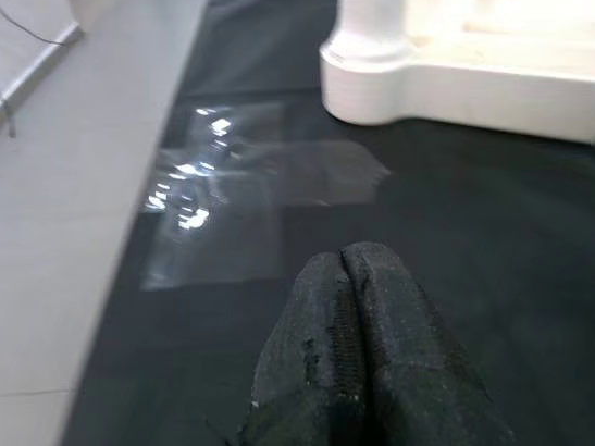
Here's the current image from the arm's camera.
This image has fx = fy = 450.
Q1. Is the surface at (151,426) located more distant from the camera compared to the surface at (187,272)? Reply YES or NO.
A1. NO

Q2. distance from camera to the surface at (147,215)?
A2. 26.3 cm

Q3. how far away is the surface at (95,367) from the surface at (151,426)
A3. 3.9 cm

